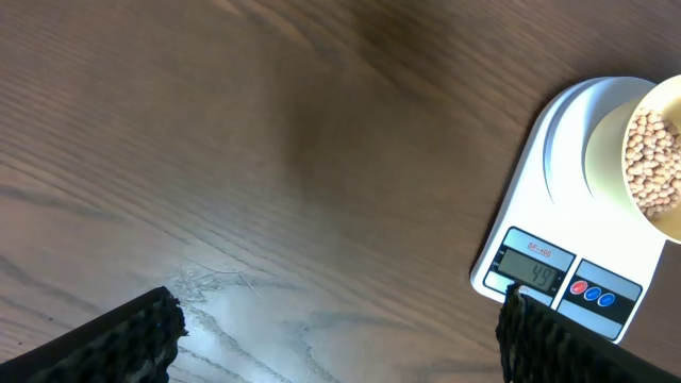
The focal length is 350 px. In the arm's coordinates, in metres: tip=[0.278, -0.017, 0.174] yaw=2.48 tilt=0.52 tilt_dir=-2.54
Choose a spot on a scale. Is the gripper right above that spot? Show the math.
Scale: pixel (566, 246)
Where the gripper would land: (302, 243)
Offset right in the picture ≈ 0.218 m
Offset up in the picture ≈ -0.001 m
Picture right, in the arm's axes = (cos(yaw), sin(yaw)) = (cos(2.48), sin(2.48)) = (-0.789, 0.614)
Picture up, in the arm's axes = (-sin(yaw), cos(yaw)) = (-0.614, -0.789)
Move = offset right * picture right + offset up * picture up = 0.218 * (-0.789, 0.614) + (-0.001) * (-0.614, -0.789) = (-0.171, 0.135) m
Target = tip + move = (0.278, -0.017) + (-0.171, 0.135) = (0.107, 0.118) m
Distance to move = sqrt((-0.171)^2 + 0.135^2) = 0.218 m
Lined up (within 0.02 m)? 0.218 >= 0.02, so no
